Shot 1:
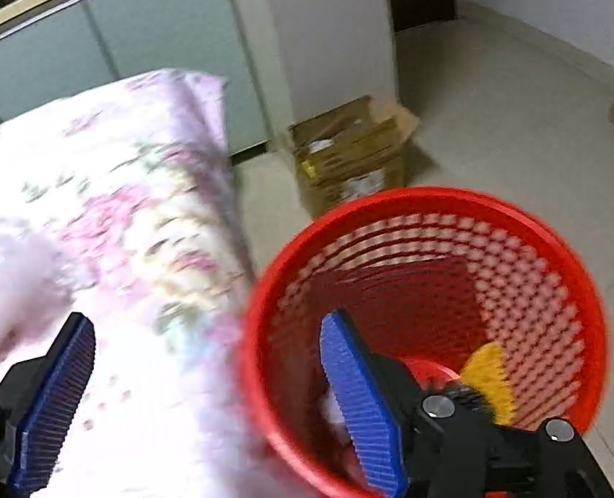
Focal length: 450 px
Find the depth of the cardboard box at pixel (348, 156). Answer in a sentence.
From where the picture was taken, the cardboard box at pixel (348, 156) is about 104.7 centimeters away.

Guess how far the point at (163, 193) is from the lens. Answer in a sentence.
The range from the camera to the point at (163, 193) is 30.0 centimeters.

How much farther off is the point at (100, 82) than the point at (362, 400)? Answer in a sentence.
With the point at (362, 400) set to zero depth, the point at (100, 82) sits at 95.9 centimeters.

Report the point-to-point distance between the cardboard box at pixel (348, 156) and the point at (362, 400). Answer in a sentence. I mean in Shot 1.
The distance of the cardboard box at pixel (348, 156) from the point at (362, 400) is about 99.2 centimeters.

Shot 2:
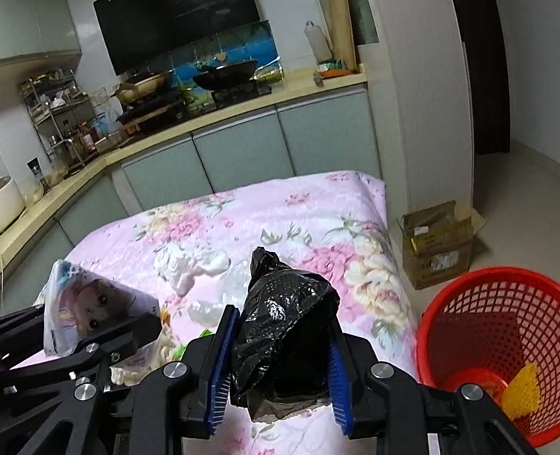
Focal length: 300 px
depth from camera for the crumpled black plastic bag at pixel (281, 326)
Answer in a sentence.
Judging by eye, the crumpled black plastic bag at pixel (281, 326) is 9.4 centimeters from the camera.

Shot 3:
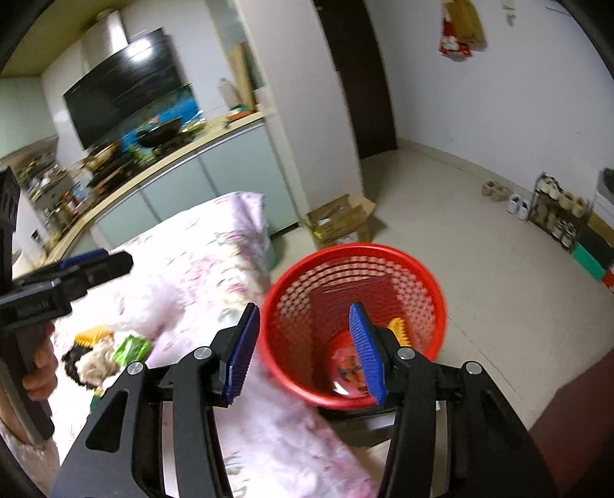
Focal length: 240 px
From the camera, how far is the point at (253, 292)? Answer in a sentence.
From where the picture was taken, the point at (253, 292) is about 29.6 centimeters away.

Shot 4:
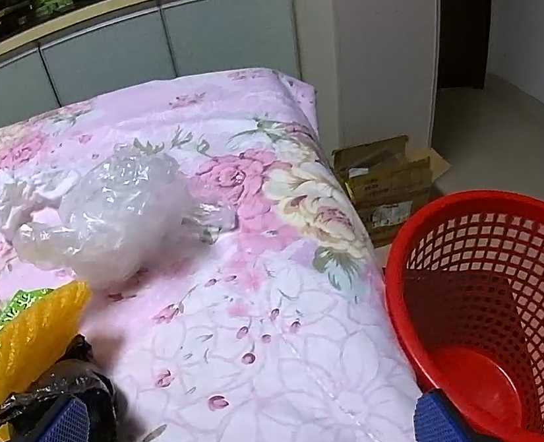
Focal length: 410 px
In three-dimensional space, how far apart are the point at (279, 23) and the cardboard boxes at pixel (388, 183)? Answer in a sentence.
As the crow flies, the point at (279, 23) to the cardboard boxes at pixel (388, 183) is 57.2 centimeters.

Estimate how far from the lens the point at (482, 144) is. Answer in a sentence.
Along the camera's viewing axis, the point at (482, 144) is 160.4 centimeters out.

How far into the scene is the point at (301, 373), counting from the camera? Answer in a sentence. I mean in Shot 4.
In camera coordinates, the point at (301, 373) has a depth of 17.2 centimeters.

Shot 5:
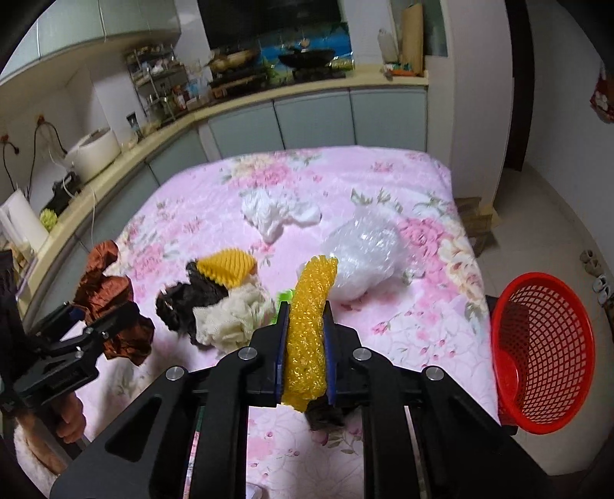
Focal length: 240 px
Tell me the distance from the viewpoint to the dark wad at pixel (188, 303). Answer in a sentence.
From the lens, the dark wad at pixel (188, 303) is about 19.0 centimeters away.

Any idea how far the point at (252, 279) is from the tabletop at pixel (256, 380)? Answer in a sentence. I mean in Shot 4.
The straight-line distance between the point at (252, 279) and the tabletop at pixel (256, 380) is 6.2 centimeters.

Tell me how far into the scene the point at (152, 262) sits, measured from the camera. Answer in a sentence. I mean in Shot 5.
The camera sees the point at (152, 262) at a depth of 33.1 centimeters.

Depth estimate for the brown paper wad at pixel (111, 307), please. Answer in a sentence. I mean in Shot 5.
The range from the camera to the brown paper wad at pixel (111, 307) is 13.4 centimeters.

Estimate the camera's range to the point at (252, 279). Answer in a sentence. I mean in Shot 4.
Looking through the camera, the point at (252, 279) is about 22.0 centimeters away.

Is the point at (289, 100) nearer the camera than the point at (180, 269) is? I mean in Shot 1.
No.

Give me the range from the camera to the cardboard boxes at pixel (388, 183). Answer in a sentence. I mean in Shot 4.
Relative to the camera, the cardboard boxes at pixel (388, 183) sit at a depth of 105.7 centimeters.

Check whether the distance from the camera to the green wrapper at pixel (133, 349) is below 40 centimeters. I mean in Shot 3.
Yes.

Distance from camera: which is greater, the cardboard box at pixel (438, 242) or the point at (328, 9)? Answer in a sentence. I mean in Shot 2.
Of the cardboard box at pixel (438, 242) and the point at (328, 9), the camera is farther from the point at (328, 9).

